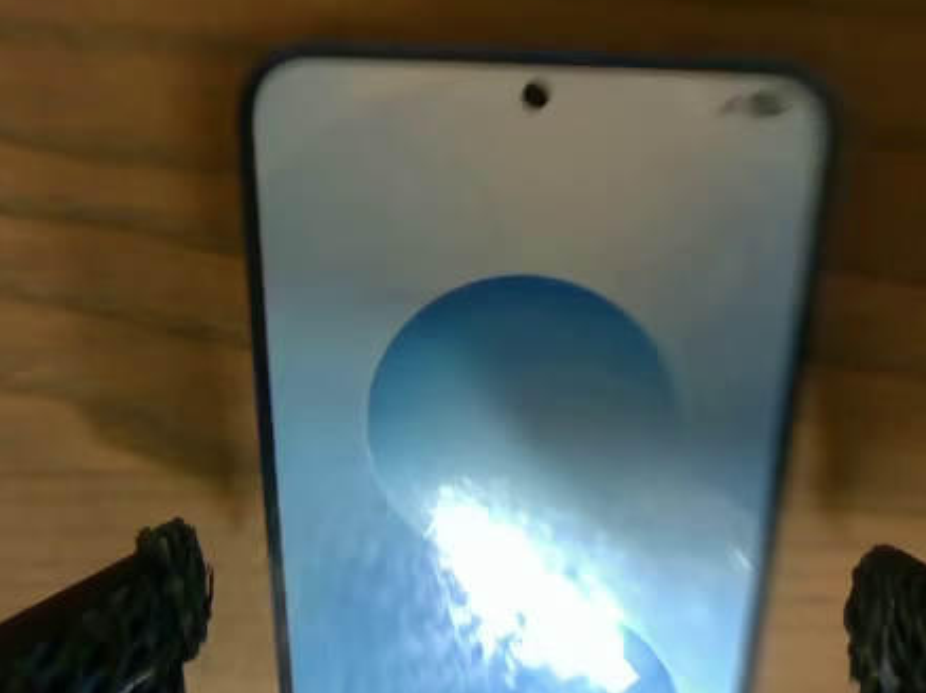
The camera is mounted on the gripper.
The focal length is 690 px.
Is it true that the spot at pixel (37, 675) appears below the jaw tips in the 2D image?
Yes.
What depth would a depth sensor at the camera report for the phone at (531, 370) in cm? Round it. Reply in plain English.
Approximately 9 cm.
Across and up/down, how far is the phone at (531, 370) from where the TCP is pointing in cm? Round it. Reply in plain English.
Move 0 cm to the right and 3 cm up to align with the phone at (531, 370).
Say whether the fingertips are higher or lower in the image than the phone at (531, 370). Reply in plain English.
In the image, the fingertips appear lower than the phone at (531, 370).
